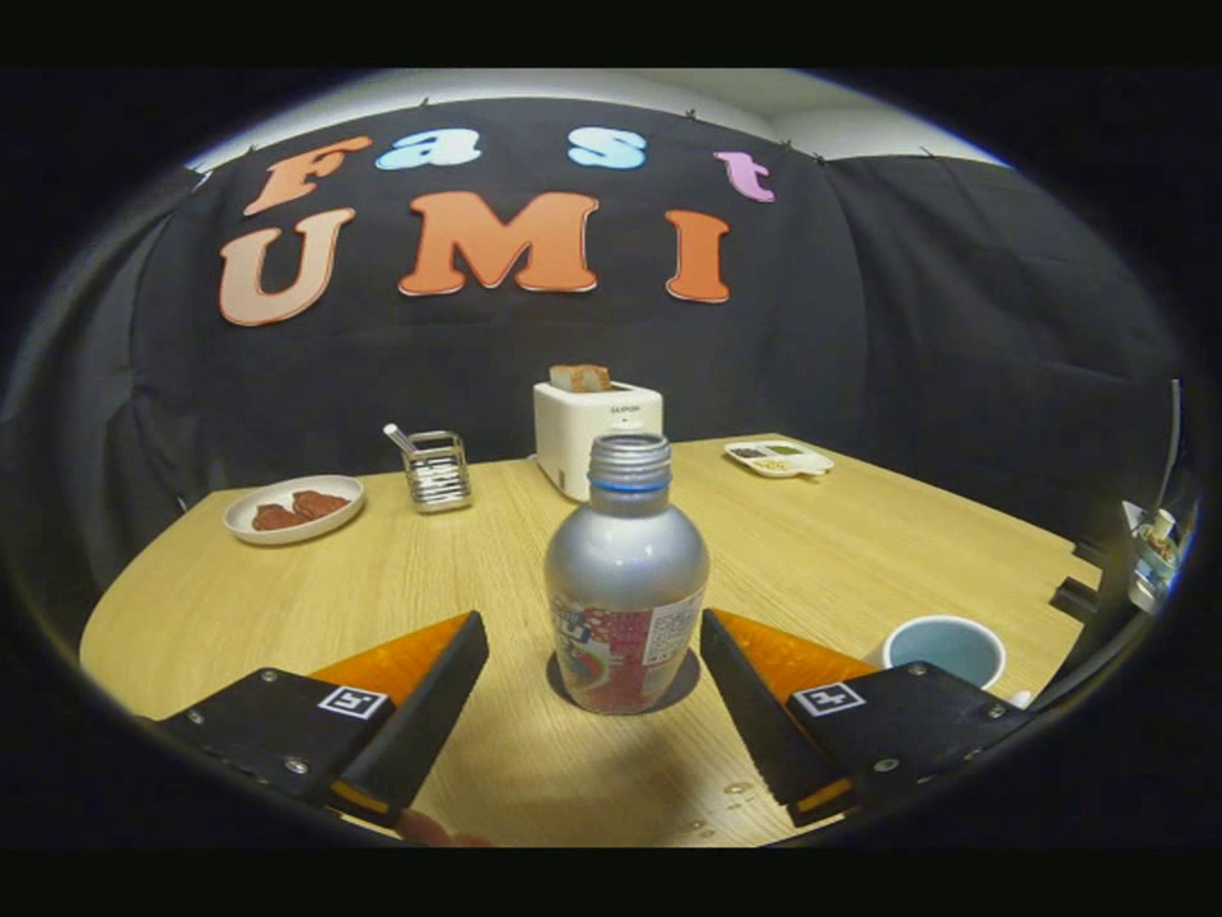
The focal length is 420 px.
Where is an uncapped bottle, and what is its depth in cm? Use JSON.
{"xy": [626, 594], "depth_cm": 13.7}
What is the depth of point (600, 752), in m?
0.164
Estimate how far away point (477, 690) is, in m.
0.204
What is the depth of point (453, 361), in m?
0.619
